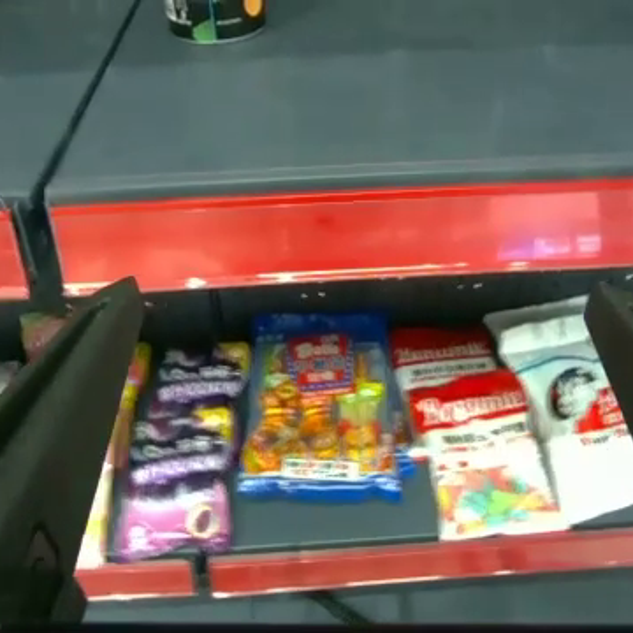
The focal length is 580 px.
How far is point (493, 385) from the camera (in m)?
0.611
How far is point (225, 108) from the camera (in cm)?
30.1
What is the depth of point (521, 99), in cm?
30.0
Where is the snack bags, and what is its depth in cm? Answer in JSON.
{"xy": [317, 405], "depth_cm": 61.2}
